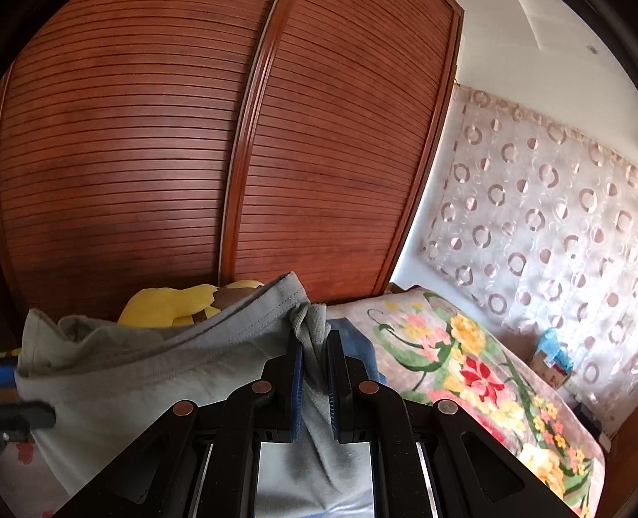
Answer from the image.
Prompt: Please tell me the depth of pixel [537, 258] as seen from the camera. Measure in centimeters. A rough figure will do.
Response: 123

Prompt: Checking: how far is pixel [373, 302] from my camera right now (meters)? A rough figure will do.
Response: 1.00

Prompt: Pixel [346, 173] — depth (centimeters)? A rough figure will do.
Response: 87

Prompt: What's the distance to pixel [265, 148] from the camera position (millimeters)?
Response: 680

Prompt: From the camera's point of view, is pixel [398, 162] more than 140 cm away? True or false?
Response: false

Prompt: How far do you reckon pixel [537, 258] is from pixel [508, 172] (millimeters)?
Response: 577

